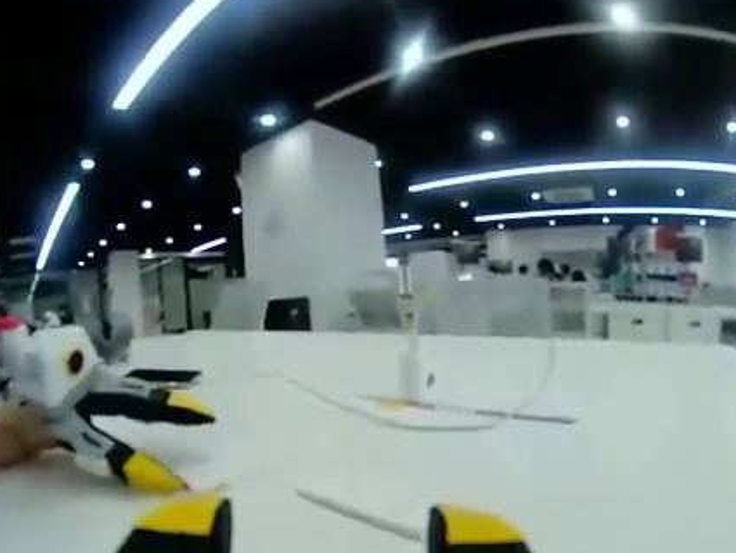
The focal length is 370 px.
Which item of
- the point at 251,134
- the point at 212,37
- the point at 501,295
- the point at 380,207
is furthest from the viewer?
the point at 380,207

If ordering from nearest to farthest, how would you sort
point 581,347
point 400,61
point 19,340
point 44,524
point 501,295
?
point 44,524 → point 19,340 → point 581,347 → point 501,295 → point 400,61

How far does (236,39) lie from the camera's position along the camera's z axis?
2164mm

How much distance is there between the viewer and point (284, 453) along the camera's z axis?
0.295 meters

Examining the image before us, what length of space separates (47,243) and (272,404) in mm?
5776

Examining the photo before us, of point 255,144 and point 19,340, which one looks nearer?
point 19,340

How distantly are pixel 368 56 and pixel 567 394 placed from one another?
292.7 cm

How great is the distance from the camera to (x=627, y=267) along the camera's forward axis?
4.074m

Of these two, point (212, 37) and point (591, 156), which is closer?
point (212, 37)

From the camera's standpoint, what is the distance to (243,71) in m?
2.549

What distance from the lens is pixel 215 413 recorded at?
411 mm

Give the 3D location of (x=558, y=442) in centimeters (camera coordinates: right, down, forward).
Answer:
(18.3, 14.4, 28.1)

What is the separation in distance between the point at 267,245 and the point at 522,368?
3.256 metres

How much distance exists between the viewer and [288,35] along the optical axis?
2249 mm

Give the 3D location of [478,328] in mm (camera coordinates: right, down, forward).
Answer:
(362, 159, 1143)

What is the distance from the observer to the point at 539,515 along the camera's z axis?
17.6 centimetres

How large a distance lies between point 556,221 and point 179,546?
576.2 cm

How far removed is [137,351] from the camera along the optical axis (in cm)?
102.5

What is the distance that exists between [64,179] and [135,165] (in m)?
0.920

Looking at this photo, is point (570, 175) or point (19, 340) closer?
point (19, 340)

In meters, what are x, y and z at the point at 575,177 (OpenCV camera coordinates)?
(3.001, -1.515, 4.539)

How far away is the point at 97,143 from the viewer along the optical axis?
9.092 feet

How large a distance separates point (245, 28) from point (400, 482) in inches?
111.00
